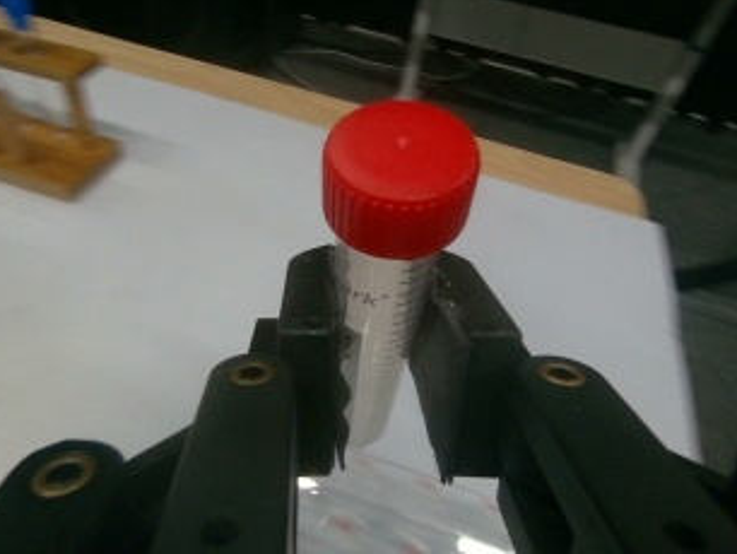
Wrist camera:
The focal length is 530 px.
Depth to the red cap, please.
a. 27 millimeters
b. 58 millimeters
b.
For my lab report, what is the width of the red cap?
a. 17 millimeters
b. 36 millimeters
a.
